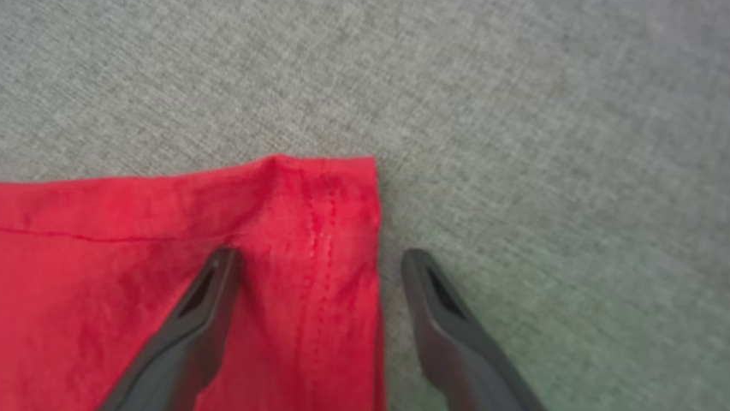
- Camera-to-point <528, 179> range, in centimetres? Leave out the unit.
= 10.6
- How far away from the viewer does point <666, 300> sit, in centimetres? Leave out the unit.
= 10.0
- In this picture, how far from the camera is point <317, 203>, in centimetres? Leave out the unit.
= 10.3
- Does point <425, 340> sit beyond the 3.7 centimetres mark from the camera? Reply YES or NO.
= YES.
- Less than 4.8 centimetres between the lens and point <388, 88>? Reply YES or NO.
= NO.
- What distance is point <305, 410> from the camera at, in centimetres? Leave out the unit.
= 9.1
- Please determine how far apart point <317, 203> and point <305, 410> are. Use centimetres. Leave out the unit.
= 4.9
